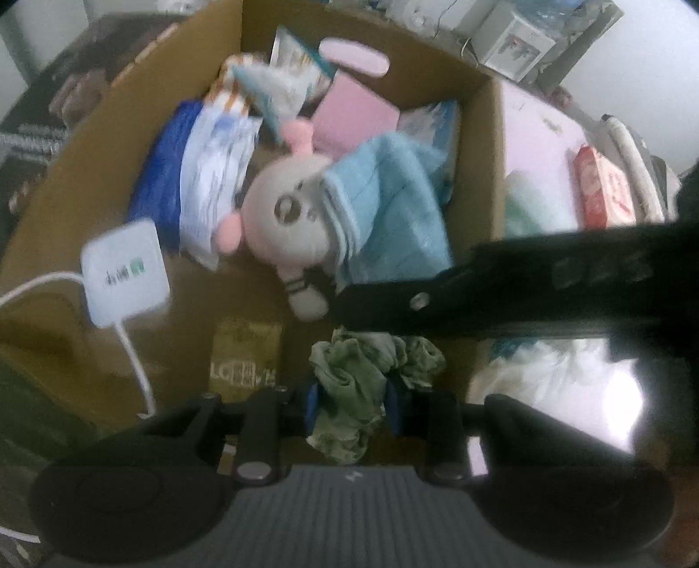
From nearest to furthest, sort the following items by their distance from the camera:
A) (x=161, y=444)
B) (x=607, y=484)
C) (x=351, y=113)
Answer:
1. (x=607, y=484)
2. (x=161, y=444)
3. (x=351, y=113)

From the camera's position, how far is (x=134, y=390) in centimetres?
21.2

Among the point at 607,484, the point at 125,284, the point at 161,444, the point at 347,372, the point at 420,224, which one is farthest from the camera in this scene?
the point at 420,224

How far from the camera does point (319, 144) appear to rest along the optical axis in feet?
0.93

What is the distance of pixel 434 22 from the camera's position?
1.31 metres

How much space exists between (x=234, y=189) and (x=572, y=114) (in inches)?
81.78

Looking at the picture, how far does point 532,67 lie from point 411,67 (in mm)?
1711

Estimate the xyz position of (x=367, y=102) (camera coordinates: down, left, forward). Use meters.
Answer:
(-0.196, -0.018, 0.318)

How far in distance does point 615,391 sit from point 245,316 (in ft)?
1.55

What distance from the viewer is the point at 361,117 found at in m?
0.31

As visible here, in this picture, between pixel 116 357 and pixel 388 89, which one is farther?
pixel 388 89

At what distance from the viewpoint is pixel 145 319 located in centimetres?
23.2

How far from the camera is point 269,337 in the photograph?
242 millimetres

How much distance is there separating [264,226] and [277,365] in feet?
0.34

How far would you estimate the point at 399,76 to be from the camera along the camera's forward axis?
0.31 meters

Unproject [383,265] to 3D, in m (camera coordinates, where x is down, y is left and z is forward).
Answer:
(-0.013, -0.025, 0.244)

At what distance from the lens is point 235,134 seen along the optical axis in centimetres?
24.9

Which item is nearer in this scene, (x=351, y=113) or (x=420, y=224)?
(x=420, y=224)

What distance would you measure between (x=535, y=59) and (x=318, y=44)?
1.59m

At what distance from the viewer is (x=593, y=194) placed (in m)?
0.40

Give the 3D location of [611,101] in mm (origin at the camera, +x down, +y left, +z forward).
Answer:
(-1141, -1587, 1315)

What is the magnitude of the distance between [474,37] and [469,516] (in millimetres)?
1932

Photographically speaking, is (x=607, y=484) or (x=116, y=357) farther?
(x=116, y=357)
